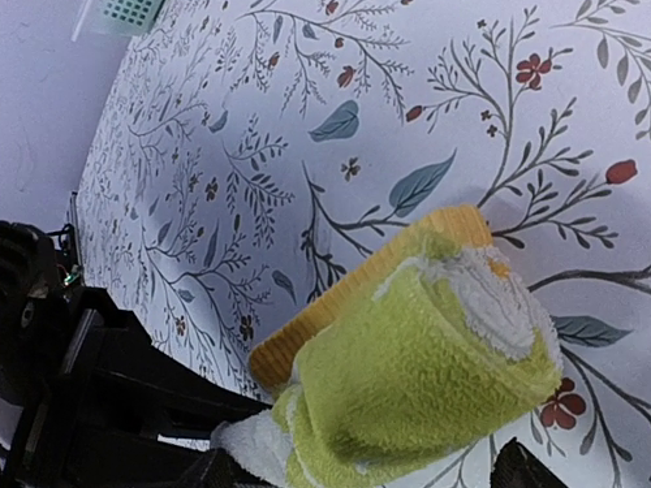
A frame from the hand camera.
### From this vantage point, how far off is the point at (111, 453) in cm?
12.8

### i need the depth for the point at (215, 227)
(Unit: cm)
27.5

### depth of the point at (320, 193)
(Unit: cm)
20.1

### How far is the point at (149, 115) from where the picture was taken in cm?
45.0

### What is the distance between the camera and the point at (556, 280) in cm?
11.5

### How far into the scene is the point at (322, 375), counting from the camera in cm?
11.2

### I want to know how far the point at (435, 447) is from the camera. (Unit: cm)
9.5

